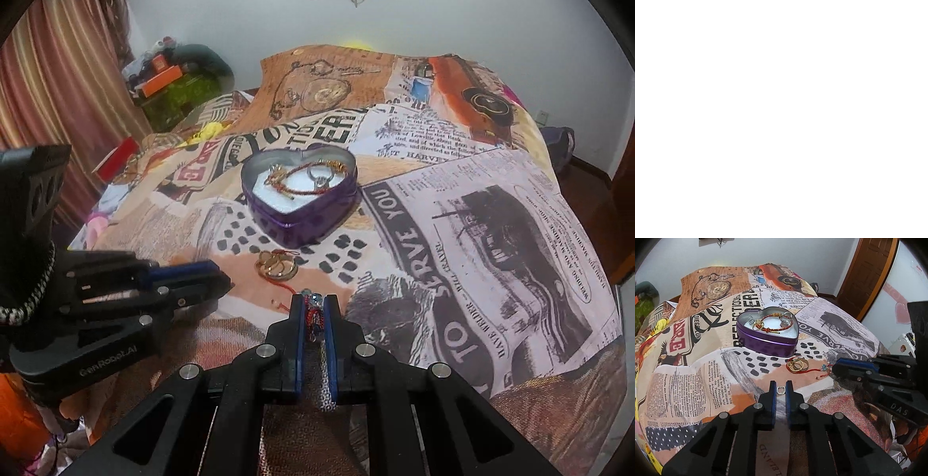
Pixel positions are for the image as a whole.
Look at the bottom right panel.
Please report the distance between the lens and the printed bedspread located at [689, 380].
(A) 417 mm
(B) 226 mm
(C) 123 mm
C
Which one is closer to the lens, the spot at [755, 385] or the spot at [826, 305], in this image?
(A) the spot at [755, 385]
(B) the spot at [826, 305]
A
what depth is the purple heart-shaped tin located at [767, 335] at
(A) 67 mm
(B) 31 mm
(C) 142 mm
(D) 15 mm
C
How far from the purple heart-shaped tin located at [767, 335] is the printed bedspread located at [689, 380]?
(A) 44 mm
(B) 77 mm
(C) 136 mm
C
